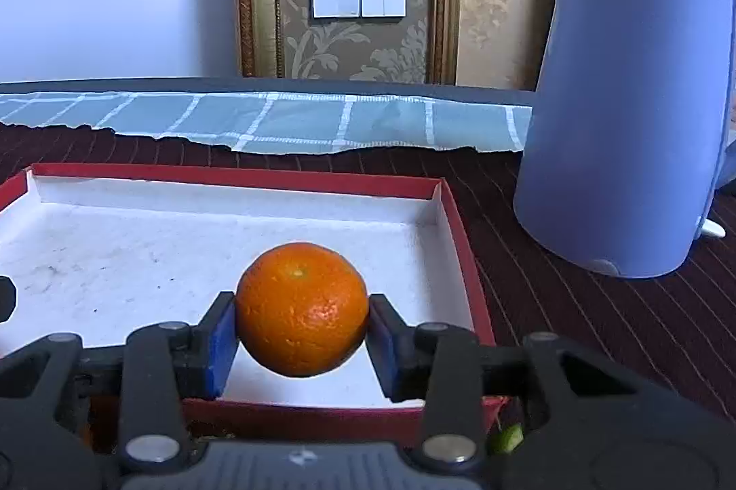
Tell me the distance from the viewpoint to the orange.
Around 12.6cm.
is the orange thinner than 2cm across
No.
